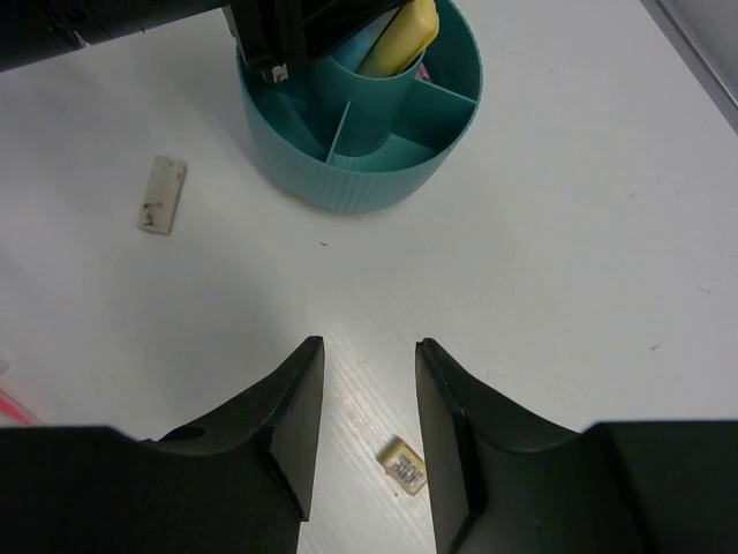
Query: Before grasping the yellow marker, should you move the gripper right?
Result: yes
Query: Check whether the eraser lies right of the TCP.
Result: yes
Query: Along the gripper's pointing direction, how far is the fingertip plane from the eraser (m)? Reply in plain English.
Result: 0.028 meters more.
Query: Would moving the gripper 0.07 meters in its pointing direction leave it still before the yellow marker?
Result: yes
Query: How much more must the gripper move forward for its fingers to be level with the teal bowl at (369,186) (m)? Reply in plain English.
Result: The teal bowl is 0.142 meters ahead.
